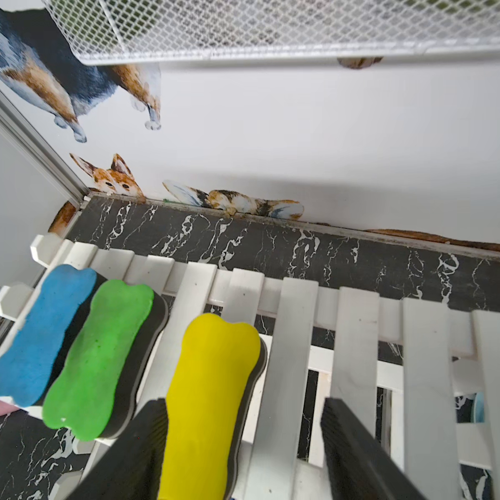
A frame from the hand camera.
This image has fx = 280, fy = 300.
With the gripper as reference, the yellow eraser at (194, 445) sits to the left.
